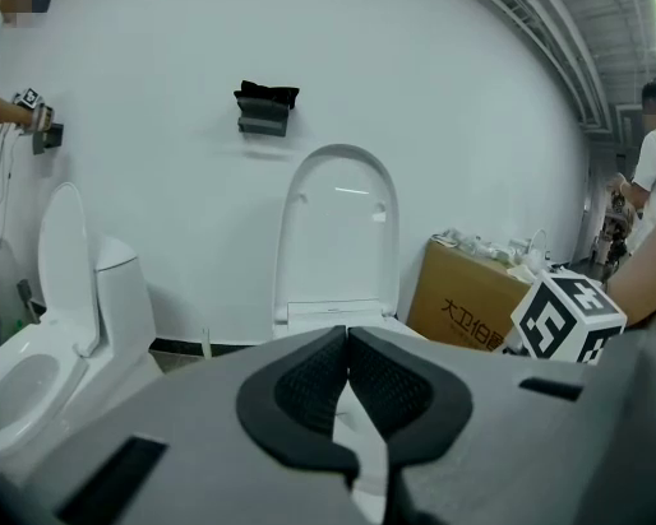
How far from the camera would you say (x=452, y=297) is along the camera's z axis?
0.762 m

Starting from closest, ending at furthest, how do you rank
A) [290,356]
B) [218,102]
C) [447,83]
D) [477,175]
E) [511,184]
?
[290,356] → [218,102] → [447,83] → [477,175] → [511,184]

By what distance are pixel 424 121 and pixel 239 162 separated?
82.3cm

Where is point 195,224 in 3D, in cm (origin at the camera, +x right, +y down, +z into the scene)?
(-51.2, -13.1, 66.4)

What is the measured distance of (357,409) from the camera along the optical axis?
1.832 feet

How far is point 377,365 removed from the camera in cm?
8.0

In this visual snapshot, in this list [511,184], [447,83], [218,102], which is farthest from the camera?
[511,184]

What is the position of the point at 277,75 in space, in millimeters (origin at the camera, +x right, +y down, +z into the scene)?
(-209, -686, 514)

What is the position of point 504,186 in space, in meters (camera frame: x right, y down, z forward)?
(1.166, -0.468, 0.905)

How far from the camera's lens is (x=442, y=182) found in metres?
0.804

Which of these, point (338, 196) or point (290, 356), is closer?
point (290, 356)

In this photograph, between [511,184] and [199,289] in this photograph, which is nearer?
[199,289]

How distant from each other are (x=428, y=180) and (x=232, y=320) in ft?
3.671

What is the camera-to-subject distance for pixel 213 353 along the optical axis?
864 mm

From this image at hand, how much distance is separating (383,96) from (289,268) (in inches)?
31.00

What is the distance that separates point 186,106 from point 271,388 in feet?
2.969

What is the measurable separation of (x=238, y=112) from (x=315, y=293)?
0.700 meters

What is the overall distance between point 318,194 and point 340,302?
345 millimetres

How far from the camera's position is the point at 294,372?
0.224 ft

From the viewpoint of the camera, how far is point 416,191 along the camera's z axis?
0.796 m

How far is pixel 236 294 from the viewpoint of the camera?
0.797m

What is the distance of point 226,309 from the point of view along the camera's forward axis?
0.811 meters

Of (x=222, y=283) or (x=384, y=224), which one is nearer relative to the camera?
(x=384, y=224)
